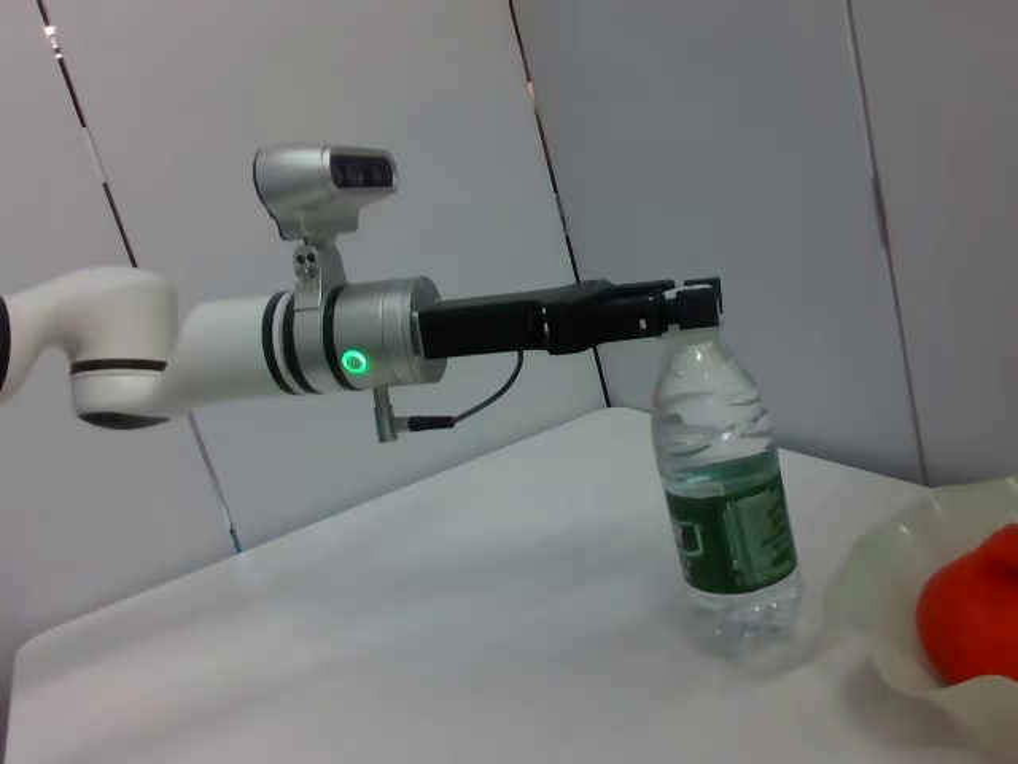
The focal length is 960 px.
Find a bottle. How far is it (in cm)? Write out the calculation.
Pixel: (719, 468)
Opposite edges: (663, 484), (778, 465)
Size in pixels = sqrt((778 - 663)**2 + (484 - 465)**2) = 117 px
Actual size ~ 5.7 cm
Depth = focal length * actual size / size in pixels = 960 * 5.7 / 117 = 46.8 cm
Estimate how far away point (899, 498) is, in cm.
65.6
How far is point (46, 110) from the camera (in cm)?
77.8
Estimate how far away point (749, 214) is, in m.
0.74
